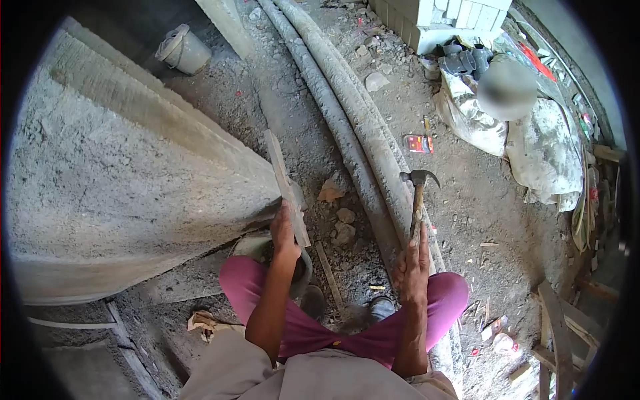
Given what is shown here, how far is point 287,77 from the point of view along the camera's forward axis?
3.043 feet

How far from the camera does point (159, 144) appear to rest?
153mm

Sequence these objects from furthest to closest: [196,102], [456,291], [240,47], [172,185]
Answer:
[196,102] → [240,47] → [456,291] → [172,185]

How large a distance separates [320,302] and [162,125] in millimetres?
708

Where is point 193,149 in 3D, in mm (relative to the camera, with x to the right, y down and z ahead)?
(-149, -64, 204)

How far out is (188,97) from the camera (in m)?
1.14

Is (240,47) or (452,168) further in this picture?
(240,47)

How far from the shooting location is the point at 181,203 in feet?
0.96

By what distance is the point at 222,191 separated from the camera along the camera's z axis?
0.33m

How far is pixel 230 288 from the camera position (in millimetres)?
411

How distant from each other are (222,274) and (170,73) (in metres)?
2.07

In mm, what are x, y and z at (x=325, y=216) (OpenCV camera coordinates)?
(21, 48, 766)

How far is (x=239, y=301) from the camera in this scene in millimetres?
413

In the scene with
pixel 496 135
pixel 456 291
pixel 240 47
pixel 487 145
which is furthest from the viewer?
pixel 240 47

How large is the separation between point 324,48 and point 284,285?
88.4 cm

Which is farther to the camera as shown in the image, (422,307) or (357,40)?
(357,40)

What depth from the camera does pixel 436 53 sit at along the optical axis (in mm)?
746

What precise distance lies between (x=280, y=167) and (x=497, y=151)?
35.52 inches

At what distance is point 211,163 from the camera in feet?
0.79

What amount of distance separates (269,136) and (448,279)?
55.8cm

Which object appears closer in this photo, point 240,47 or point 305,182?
point 305,182

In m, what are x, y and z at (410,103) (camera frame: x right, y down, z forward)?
(0.414, -0.461, 0.793)

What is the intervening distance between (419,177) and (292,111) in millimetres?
703
